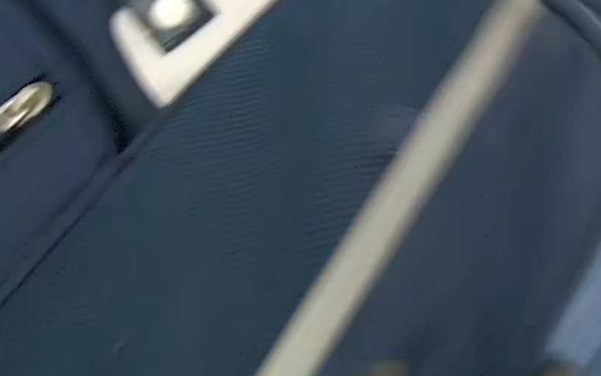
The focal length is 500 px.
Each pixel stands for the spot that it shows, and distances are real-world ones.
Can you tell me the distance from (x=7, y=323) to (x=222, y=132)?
0.08 meters

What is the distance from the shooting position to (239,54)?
0.17 meters

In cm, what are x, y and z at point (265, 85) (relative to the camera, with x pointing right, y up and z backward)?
(-0.9, 2.9, -15.8)

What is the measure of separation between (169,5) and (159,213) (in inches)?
2.63

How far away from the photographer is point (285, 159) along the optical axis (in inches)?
5.99

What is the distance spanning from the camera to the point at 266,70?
159mm

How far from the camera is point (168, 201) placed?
16.9cm

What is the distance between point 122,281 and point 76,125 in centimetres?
5.1

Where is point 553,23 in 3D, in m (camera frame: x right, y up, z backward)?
(0.068, 0.042, -0.122)

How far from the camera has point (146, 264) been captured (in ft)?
0.56

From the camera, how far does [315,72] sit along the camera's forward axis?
0.500ft

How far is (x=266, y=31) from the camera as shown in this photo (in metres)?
0.17

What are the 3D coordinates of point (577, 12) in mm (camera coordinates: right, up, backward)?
(74, 44, -118)

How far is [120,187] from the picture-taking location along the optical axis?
17.9 cm

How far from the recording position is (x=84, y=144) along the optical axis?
0.616ft
